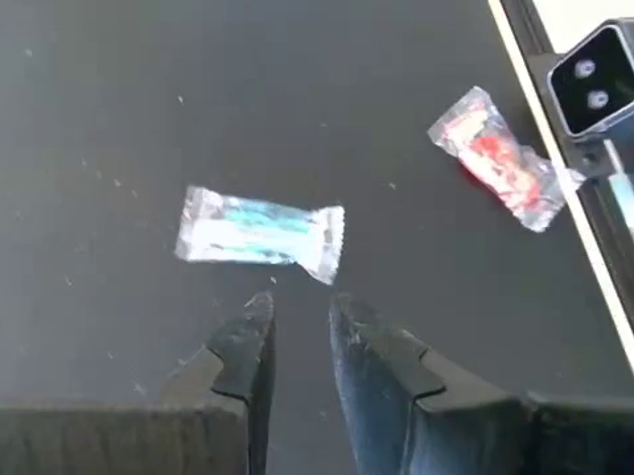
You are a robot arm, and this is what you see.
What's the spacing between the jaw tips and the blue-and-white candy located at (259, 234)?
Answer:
The blue-and-white candy located at (259, 234) is 109 mm away.
